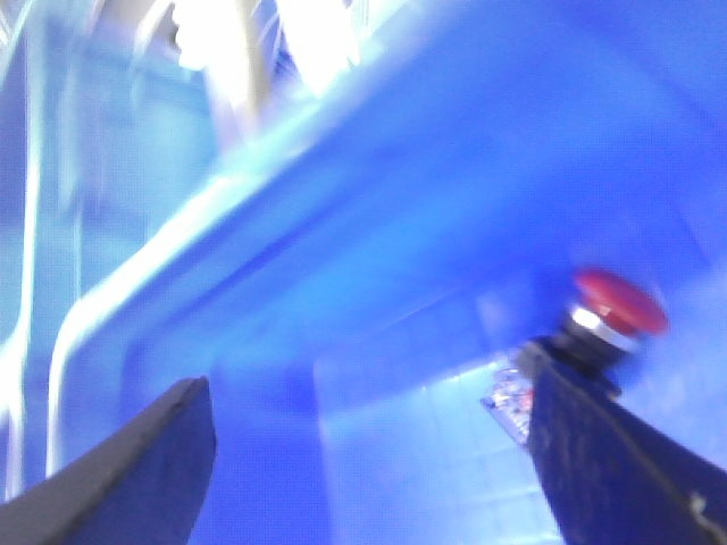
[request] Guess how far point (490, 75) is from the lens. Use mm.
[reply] 152 mm
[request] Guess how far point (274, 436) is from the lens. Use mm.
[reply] 337 mm
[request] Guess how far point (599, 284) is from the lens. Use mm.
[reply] 226 mm
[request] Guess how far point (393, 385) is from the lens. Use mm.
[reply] 332 mm
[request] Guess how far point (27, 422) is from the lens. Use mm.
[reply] 299 mm
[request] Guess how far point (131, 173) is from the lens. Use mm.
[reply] 409 mm
